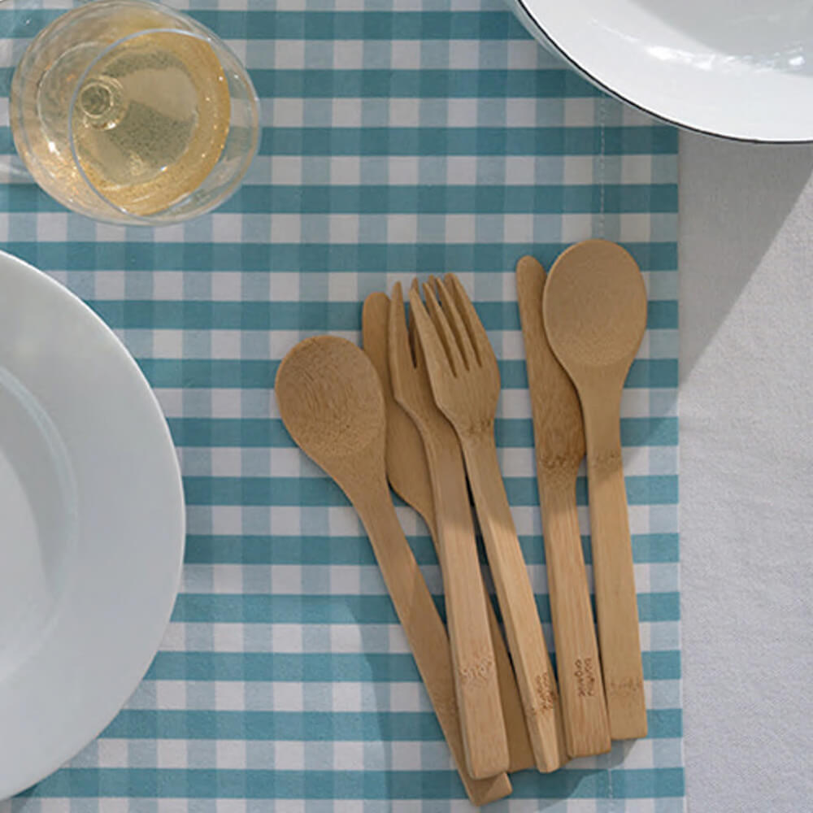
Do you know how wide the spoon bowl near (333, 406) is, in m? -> I'd say 0.039 m.
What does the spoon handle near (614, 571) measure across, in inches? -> About 0.6 in across.
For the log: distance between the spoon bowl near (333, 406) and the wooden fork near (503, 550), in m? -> It comes to 0.086 m.
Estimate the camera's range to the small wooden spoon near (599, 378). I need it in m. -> Estimated at 0.527 m.
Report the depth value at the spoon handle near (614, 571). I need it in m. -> Approximately 0.529 m.
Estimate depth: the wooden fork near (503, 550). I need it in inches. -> That's 20.8 in.
